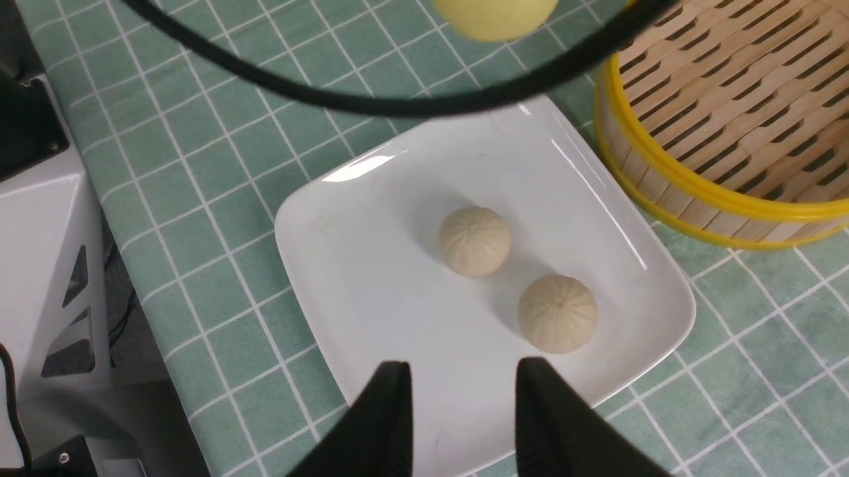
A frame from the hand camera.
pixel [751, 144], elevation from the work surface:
3 cm
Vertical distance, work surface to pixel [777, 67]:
3 cm
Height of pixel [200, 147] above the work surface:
0 cm
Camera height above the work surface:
43 cm
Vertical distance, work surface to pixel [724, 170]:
3 cm
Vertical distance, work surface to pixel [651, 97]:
3 cm
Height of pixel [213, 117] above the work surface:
0 cm
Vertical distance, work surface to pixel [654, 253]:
2 cm
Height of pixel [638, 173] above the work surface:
3 cm
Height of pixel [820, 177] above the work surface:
3 cm
